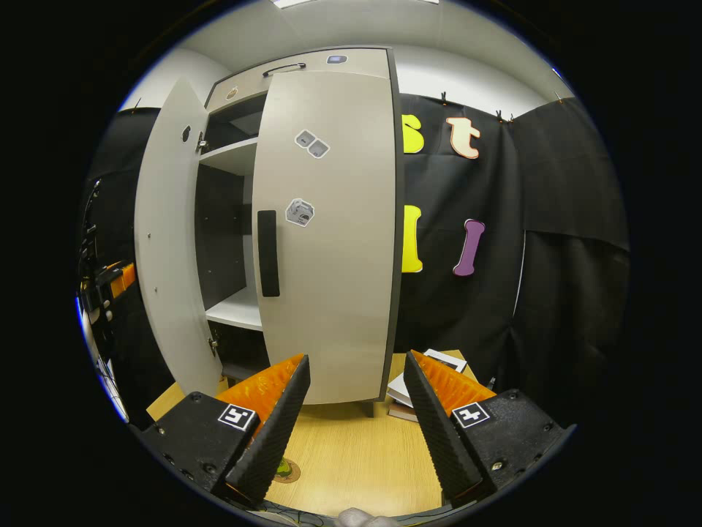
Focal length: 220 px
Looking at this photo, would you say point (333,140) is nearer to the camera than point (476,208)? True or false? True.
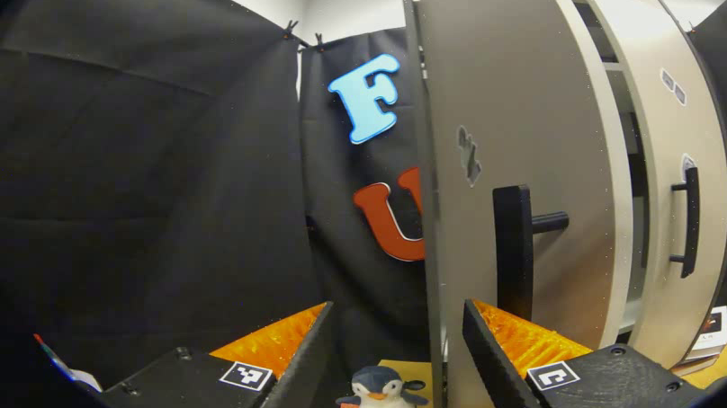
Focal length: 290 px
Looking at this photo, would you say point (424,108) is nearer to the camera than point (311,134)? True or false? True.
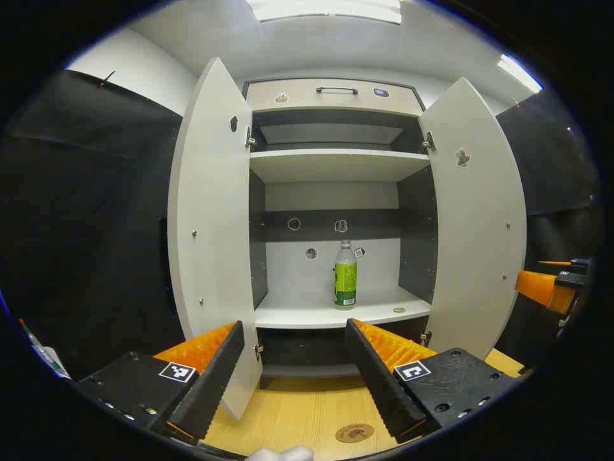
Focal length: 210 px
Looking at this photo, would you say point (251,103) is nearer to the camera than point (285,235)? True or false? True.
